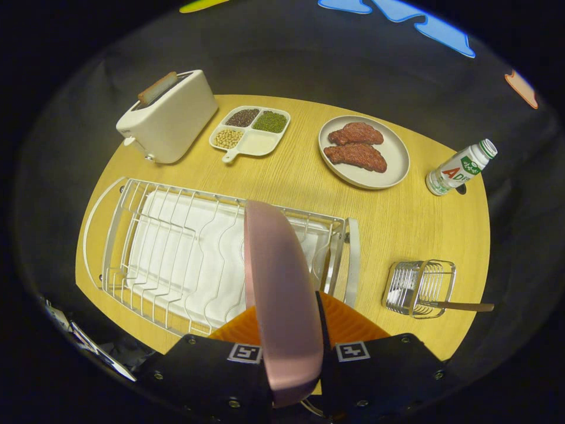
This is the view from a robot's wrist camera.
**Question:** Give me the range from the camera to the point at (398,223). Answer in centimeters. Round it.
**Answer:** roughly 32 cm

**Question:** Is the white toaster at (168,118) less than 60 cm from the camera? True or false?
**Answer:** true

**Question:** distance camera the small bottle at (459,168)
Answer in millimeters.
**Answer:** roughly 234 mm

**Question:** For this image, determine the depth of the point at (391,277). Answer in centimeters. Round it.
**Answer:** roughly 27 cm

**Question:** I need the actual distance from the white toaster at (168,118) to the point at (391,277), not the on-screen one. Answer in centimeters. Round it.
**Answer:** roughly 51 cm

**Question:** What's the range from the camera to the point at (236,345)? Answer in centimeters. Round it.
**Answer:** roughly 6 cm

